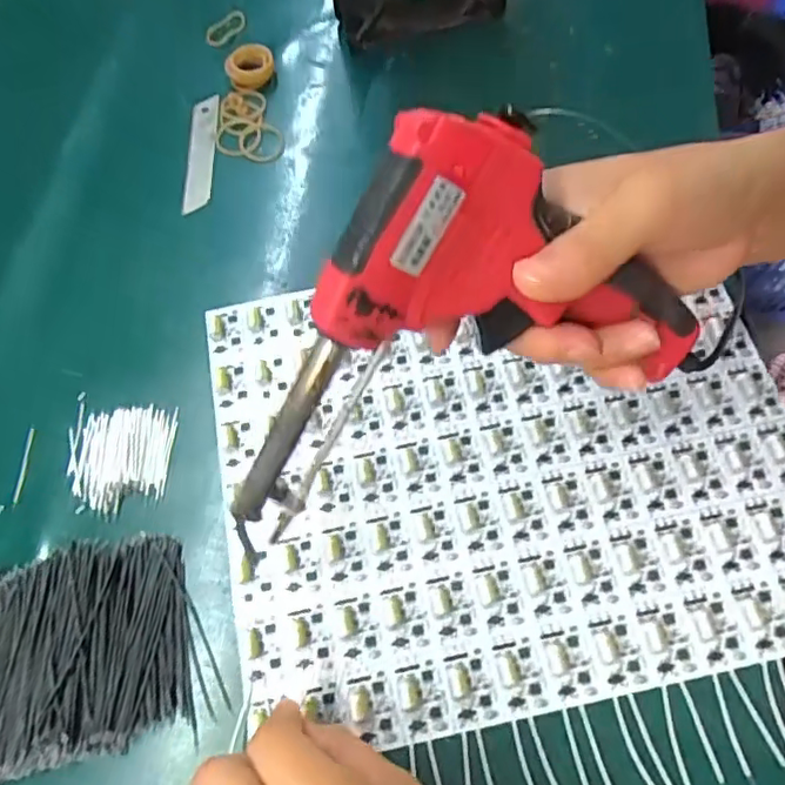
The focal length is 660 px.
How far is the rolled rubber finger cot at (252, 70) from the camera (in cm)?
46.7
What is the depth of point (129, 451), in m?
0.348
